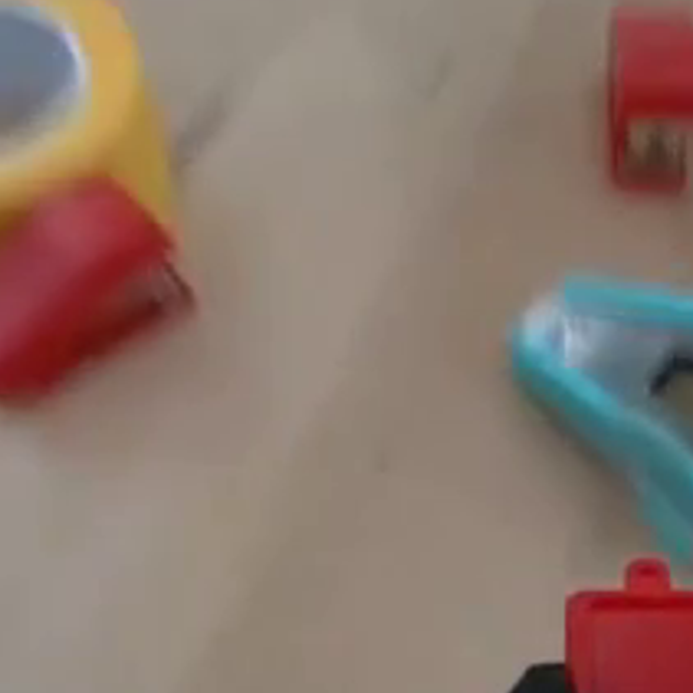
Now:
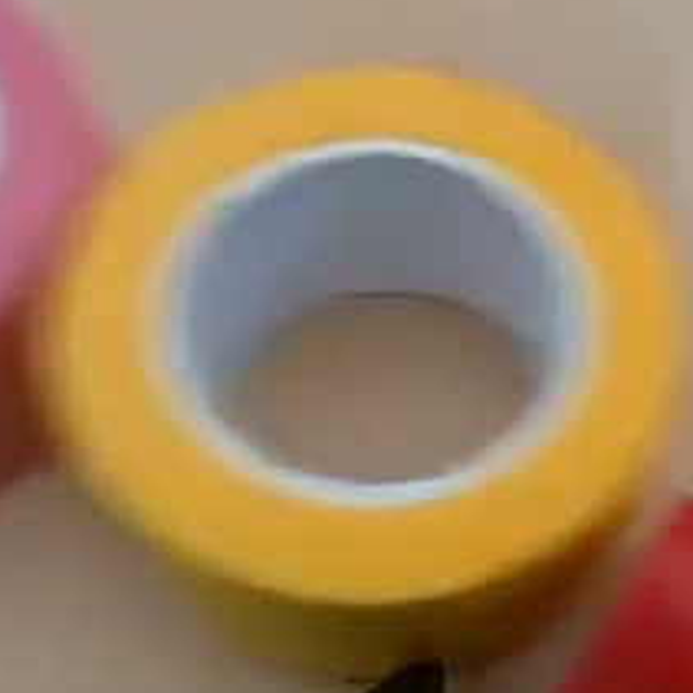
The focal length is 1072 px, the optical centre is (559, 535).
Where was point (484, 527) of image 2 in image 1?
out of view
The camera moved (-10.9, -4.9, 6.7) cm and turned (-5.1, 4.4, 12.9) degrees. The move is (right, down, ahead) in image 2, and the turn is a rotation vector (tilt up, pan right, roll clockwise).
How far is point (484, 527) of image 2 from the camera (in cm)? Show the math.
Same point in image 1: out of view, so can't triangulate
Estimated depth ≈ 9.0 cm
